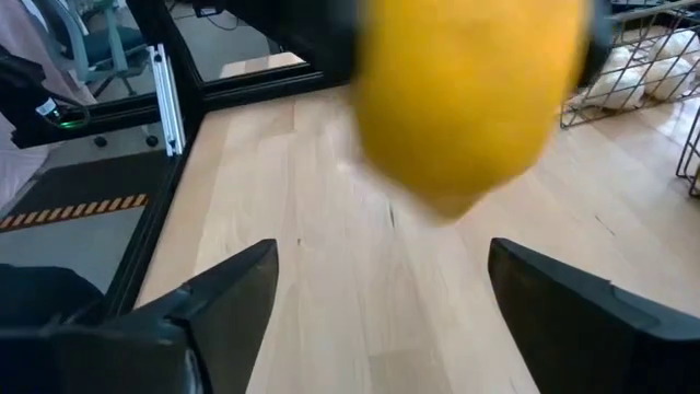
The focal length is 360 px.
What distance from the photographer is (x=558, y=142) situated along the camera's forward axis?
14.31 inches

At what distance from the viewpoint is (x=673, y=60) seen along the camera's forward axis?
0.388 metres

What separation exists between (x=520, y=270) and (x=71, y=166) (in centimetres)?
258.4

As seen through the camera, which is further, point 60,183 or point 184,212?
point 60,183

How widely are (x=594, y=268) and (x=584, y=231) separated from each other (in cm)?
3.6

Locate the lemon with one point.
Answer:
(465, 100)

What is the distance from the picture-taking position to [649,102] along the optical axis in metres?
0.392

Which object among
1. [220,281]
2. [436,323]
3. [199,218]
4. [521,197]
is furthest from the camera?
[199,218]

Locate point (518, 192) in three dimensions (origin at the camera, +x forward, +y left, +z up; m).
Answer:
(0.320, -0.150, 0.006)

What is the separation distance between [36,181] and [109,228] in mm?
912

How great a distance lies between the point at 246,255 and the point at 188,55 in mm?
485

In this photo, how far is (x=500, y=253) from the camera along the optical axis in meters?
0.101

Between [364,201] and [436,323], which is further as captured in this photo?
[364,201]

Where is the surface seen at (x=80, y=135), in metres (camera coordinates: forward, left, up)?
(0.537, 0.413, 0.097)

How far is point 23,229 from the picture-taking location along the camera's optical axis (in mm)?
1626

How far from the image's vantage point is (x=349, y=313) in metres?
0.255

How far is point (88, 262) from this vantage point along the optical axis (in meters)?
1.394

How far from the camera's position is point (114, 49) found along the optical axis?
1.921m
